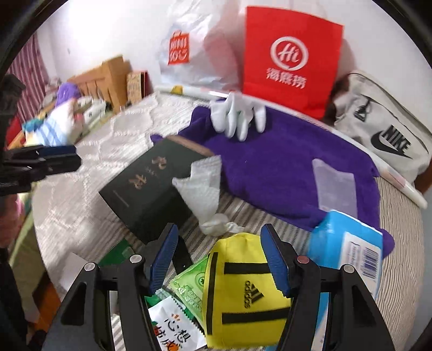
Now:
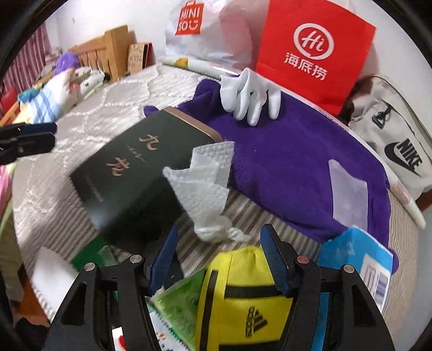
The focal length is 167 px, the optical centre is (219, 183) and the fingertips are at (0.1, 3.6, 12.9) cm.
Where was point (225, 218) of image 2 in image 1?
[222, 215]
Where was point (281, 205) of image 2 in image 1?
[270, 202]
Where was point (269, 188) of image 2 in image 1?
[259, 190]
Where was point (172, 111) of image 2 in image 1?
[174, 138]
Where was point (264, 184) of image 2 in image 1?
[254, 187]
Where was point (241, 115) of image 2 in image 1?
[231, 133]
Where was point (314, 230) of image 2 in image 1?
[301, 219]
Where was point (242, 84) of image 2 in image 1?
[228, 107]
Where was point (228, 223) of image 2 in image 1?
[225, 218]
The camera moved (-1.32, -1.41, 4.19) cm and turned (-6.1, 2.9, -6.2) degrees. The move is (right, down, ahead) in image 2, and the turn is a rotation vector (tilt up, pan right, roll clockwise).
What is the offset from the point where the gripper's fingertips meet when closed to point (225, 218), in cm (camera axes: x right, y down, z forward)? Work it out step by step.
In image 1: (222, 215)
Lens distortion: small
Without the rotation = (222, 215) rotated by (6.1, -2.9, 6.2) degrees = (211, 197)
Parallax in y = 197 − 218 = -21 px
Pixels from centre = 197 − 183 = 14 px
Depth = (focal length × move down − pixels from centre × move ahead) / parallax = (167 × (-1.41) − 14 × 4.19) / (-21) = (-235.47 − 58.66) / (-21) = -294.13 / (-21) = 14.0 cm
Right of the camera = (x − centre x) × depth / focal length = (225 − 219) × 14.0 / 167 = 0.5 cm
Down from the camera = (y − centre y) × depth / focal length = (218 − 183) × 14.0 / 167 = 2.9 cm
From the fingertips = (right, down, depth) − fingertips = (0.5, 2.9, 14.0) − (0.1, 3.6, 12.9) = (0.4, -0.7, 1.1) cm
Between the fingers? maybe
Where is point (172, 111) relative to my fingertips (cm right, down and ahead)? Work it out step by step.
In image 1: (174, 138)
Lens distortion: small
Without the rotation = (174, 138) rotated by (6.1, -2.9, 6.2) degrees = (169, 112)
Parallax in x = 169 − 172 = -3 px, too small to triangulate
Estimated depth ≈ 14.6 cm
Right of the camera ≈ -4.5 cm
Down from the camera ≈ -6.9 cm
From the fingertips = (right, down, depth) − fingertips = (-4.5, -6.9, 14.6) − (0.1, 3.6, 12.9) = (-4.6, -10.5, 1.7) cm
Between the fingers? no
